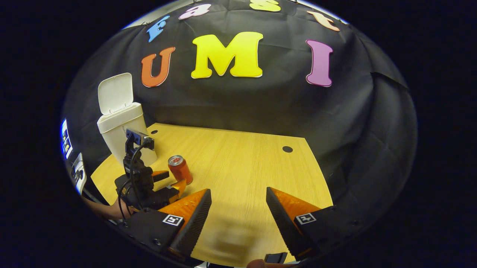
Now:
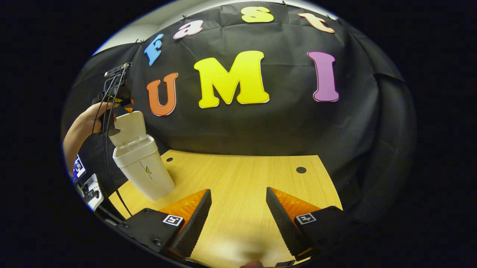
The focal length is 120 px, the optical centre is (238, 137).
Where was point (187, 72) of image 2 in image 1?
[184, 47]
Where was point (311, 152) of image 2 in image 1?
[298, 132]
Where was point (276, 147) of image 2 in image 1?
[263, 125]
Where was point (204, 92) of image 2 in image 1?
[198, 63]
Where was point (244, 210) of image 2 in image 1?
[226, 183]
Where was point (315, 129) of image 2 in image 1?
[304, 111]
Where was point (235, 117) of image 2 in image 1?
[226, 90]
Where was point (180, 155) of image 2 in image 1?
[165, 127]
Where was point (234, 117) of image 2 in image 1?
[225, 90]
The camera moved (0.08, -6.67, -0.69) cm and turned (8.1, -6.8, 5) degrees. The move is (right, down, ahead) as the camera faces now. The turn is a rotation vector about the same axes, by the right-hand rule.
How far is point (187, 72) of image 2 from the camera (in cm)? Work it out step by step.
Same point in image 1: (184, 47)
Lens distortion: too large to triangulate
Depth ~ 53.2 cm
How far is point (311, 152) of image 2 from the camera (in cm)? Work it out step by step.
Same point in image 1: (298, 132)
Lens distortion: too large to triangulate
Depth ~ 58.5 cm
